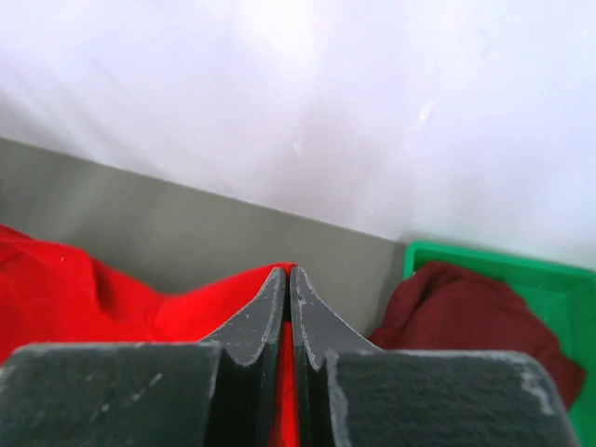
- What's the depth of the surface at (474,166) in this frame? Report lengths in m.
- About 0.372 meters from the camera.
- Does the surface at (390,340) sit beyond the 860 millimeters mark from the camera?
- nope
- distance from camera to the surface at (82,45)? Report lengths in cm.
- The depth is 40.0 centimeters.
